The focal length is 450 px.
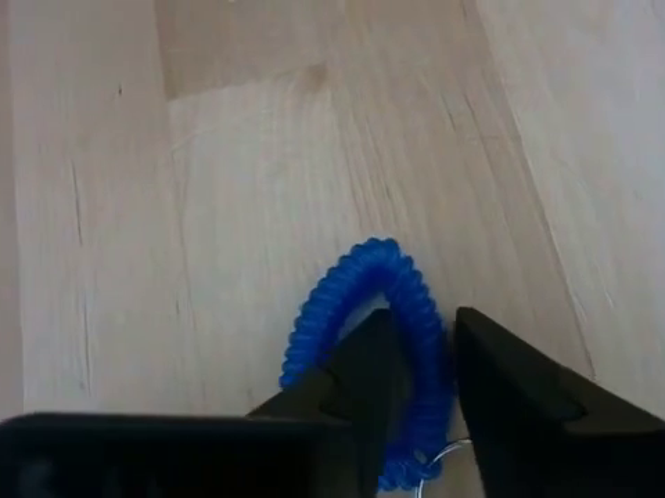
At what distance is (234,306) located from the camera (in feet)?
0.325

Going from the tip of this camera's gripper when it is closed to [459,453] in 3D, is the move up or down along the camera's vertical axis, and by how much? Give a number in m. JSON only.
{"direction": "down", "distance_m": 0.020}

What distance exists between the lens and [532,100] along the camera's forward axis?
0.321 feet

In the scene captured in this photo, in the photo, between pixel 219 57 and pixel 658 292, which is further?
pixel 219 57

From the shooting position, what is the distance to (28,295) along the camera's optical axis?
10.7 cm

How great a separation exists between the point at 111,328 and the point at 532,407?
0.286ft

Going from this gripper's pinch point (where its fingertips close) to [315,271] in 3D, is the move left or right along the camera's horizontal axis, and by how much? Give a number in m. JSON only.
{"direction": "left", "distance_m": 0.023}

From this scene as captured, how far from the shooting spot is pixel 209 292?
0.329 feet

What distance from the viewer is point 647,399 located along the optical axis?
83 millimetres

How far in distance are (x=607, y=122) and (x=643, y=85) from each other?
0.041 feet

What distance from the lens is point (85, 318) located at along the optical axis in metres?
0.104

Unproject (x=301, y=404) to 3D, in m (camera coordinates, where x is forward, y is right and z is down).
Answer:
(0.061, -0.004, 0.021)

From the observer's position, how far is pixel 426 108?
10.1 centimetres

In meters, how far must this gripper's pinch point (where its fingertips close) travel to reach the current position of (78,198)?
0.085

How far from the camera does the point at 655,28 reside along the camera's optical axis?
0.097 m

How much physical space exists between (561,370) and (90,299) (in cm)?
9.8

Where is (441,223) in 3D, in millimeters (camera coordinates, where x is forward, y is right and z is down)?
(96, 24, -6)

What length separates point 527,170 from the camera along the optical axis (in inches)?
3.74

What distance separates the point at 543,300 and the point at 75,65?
0.124m

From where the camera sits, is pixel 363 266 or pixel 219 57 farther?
pixel 219 57

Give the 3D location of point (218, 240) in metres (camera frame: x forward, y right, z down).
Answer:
(0.102, -0.025, -0.002)

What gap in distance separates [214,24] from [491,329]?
0.097m

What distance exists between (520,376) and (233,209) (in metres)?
0.069

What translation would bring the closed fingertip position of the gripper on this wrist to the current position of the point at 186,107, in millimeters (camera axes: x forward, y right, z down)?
(2, -54, -54)
